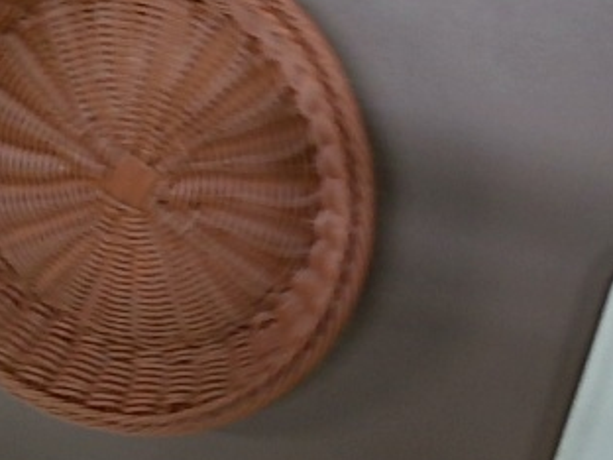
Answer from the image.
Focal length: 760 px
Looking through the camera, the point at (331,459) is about 0.50 m away.
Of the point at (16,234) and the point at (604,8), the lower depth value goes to the point at (604,8).
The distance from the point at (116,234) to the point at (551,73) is 0.27 m.
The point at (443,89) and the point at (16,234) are 0.28 m apart.
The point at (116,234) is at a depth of 0.48 m.
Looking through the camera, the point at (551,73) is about 0.42 m away.
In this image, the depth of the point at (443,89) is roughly 0.43 m.
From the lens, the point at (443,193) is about 0.44 m away.
